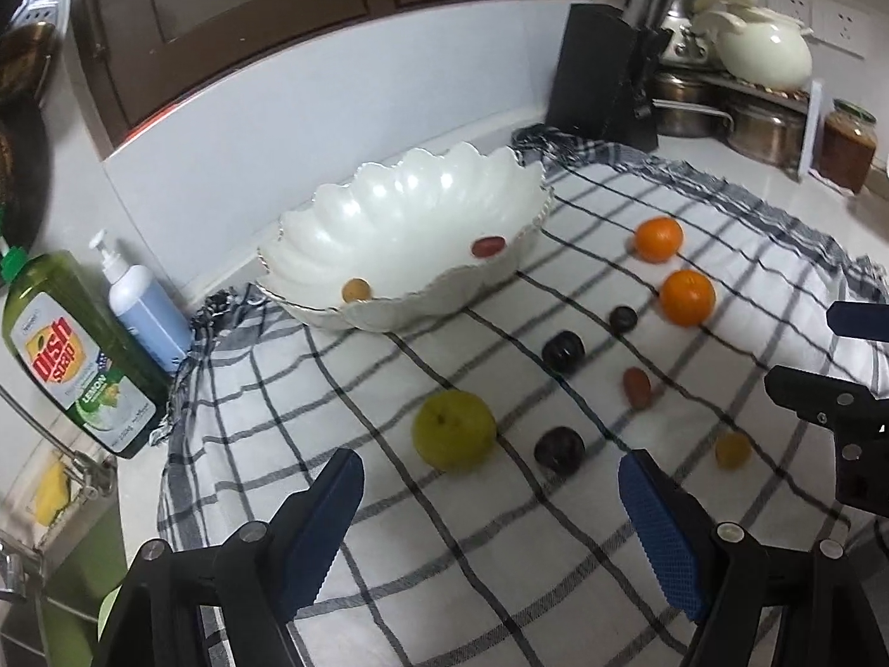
gripper aperture needed for the green fruit at <454, 430>? Use centimeters. Format: JSON
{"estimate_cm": 4.7}
how far apart the dark plum at <560, 449> and the checked cloth at <559, 586>
Use centimeters. Format: JSON
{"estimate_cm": 7.6}
In this picture, how far from the camera is the green fruit at <454, 430>? Use centimeters. Format: JSON
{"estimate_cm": 20.4}
